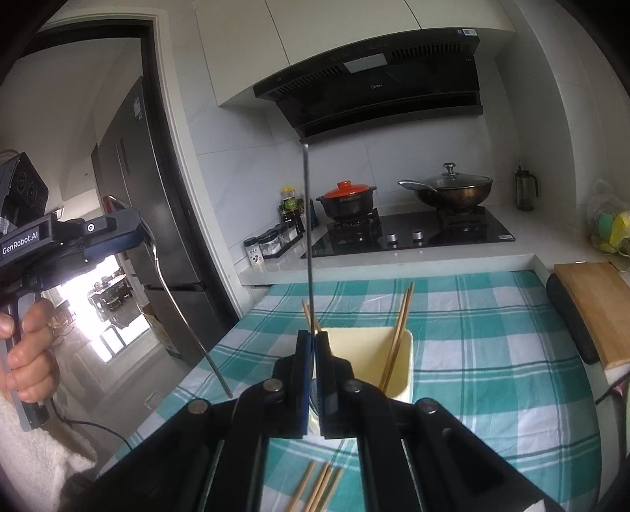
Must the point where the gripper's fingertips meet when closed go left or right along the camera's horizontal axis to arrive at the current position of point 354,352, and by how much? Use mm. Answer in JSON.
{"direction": "right", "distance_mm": 67}

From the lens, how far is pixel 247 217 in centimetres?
101.6

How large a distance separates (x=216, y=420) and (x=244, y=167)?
1.107 metres

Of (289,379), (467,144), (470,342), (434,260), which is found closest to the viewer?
(289,379)

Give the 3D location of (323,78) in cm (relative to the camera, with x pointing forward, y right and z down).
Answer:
(73.4, 5.2, -77.3)

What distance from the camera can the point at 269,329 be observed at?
25.22 inches

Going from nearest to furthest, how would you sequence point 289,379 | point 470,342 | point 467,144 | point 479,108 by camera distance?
point 289,379, point 470,342, point 479,108, point 467,144

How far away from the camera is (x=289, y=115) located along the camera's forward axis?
3.073 feet

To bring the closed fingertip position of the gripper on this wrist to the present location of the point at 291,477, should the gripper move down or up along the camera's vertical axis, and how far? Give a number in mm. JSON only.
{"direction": "down", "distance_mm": 262}

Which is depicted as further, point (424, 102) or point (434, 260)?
point (424, 102)

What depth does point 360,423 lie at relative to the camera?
65 millimetres

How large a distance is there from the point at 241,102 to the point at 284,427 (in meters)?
1.208

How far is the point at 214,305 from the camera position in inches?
39.90

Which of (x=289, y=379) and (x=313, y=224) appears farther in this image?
(x=313, y=224)

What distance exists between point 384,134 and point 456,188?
0.541m

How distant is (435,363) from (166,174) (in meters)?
1.046

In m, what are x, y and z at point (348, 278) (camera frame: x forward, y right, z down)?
(0.738, 0.114, 0.019)

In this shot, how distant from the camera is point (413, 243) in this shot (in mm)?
727

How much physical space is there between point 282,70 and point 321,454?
1100 millimetres

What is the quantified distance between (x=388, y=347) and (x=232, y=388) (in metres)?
0.337

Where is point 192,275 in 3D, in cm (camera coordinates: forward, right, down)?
(99.4, -52.9, 1.5)

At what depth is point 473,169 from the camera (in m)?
0.864

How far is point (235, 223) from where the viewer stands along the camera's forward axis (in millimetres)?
948

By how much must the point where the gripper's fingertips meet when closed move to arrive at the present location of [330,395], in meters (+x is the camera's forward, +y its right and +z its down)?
(-0.053, 0.006, 0.006)

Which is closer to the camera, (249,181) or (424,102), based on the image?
(424,102)

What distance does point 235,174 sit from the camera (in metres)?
0.949

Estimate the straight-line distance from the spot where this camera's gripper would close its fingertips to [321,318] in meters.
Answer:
0.498
